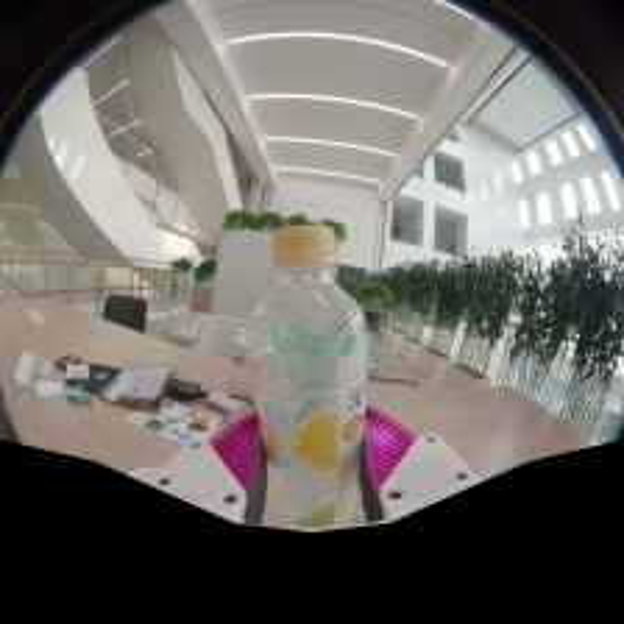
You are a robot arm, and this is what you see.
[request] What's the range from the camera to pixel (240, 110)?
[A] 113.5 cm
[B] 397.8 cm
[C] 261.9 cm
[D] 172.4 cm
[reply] B
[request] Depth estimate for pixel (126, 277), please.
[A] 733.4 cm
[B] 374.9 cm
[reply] B
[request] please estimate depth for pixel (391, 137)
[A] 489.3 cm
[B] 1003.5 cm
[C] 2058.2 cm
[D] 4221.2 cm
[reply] A
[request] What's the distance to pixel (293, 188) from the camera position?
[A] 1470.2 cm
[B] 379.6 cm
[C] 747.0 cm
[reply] C
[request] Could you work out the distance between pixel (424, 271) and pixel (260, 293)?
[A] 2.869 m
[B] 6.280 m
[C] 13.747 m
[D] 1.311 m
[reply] A
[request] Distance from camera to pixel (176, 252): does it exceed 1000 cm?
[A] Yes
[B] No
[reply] B
